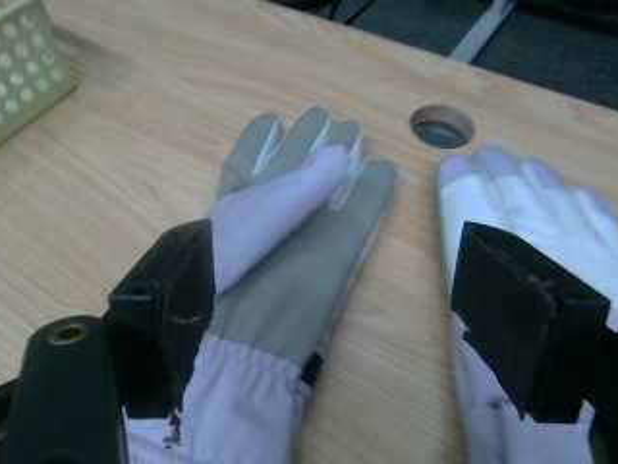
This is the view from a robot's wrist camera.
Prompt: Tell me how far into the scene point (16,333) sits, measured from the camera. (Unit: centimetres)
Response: Approximately 24.0 cm

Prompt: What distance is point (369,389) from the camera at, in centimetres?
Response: Approximately 22.4 cm

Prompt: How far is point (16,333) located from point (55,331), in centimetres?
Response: Approximately 22.3 cm

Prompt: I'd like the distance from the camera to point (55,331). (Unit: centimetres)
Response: Approximately 6.6 cm

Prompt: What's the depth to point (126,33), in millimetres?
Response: Approximately 403 mm

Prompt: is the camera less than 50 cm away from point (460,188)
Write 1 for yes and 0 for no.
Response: 1

